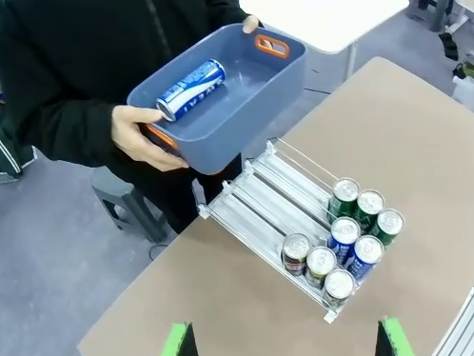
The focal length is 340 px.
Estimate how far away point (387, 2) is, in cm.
116.9
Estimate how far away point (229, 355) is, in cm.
64.8
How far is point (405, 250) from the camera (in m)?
0.738
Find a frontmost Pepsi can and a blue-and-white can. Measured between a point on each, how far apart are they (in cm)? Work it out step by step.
Frontmost Pepsi can: at (197, 85), depth ≈ 55.9 cm
Blue-and-white can: at (368, 248), depth ≈ 58.8 cm
Gap in the image plane ≈ 41.8 cm
Depth gap = 58.8 - 55.9 = 2.9 cm
Total distance = sqrt(gap in the image plane^2 + depth gap^2) = sqrt(41.8^2 + 2.9^2) = 41.9 cm
